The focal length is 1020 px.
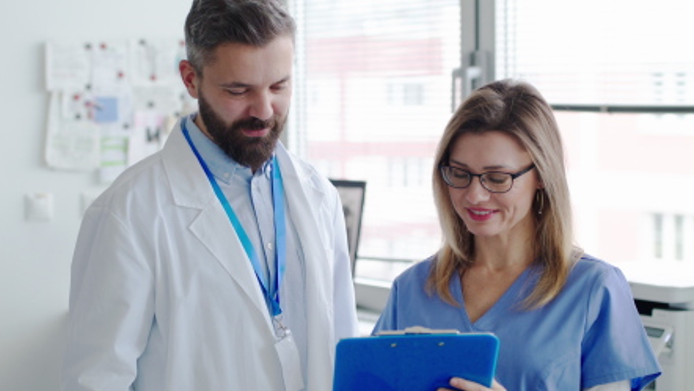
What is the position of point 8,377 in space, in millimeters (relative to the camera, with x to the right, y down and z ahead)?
(-1160, 624, 3469)

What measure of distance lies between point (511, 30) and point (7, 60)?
5.47ft

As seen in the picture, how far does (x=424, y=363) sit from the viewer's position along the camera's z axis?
149 cm

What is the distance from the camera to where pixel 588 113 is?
3.11m

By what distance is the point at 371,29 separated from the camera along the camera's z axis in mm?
3729

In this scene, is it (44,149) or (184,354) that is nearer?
(184,354)

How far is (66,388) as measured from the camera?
63.9 inches

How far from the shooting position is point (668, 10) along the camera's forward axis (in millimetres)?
2824

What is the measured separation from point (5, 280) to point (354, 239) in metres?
1.19

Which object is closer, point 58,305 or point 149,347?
point 149,347

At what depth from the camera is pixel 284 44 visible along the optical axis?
5.39 ft

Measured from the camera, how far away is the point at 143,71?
12.2ft

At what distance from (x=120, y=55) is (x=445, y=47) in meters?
1.16

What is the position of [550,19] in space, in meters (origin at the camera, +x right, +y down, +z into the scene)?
(0.62, -0.53, 3.12)

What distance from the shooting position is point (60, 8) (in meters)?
3.51

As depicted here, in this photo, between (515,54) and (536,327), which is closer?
(536,327)

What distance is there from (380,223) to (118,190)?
2107mm

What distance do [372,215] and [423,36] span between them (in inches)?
26.5

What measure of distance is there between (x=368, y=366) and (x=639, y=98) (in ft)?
5.64

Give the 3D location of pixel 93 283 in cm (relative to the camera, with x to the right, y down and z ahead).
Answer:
(-40, 14, 161)

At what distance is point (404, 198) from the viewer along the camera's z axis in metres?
3.63
